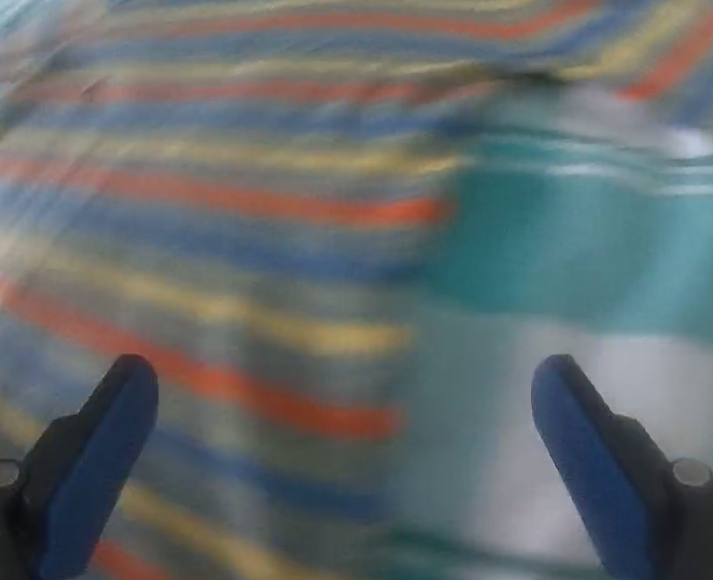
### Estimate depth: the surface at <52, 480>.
Around 6.9 cm.

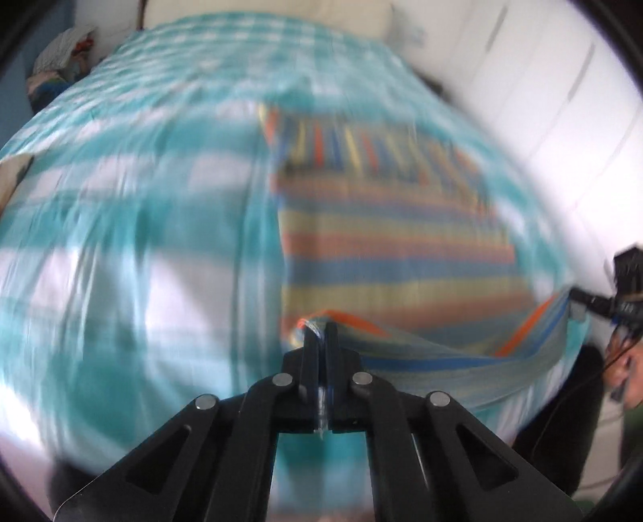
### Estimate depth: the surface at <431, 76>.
Around 131.8 cm.

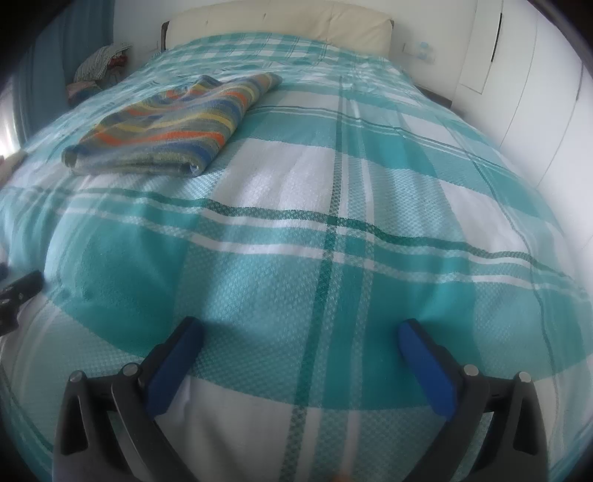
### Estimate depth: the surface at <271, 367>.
Around 7.5 cm.

